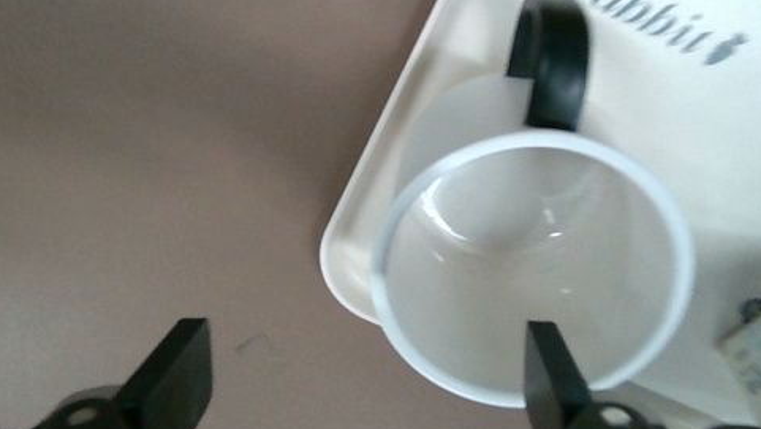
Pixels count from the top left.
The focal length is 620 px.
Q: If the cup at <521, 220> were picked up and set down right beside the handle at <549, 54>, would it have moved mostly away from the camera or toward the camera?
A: Toward the camera.
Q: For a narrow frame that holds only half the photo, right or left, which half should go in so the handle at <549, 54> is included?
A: Right.
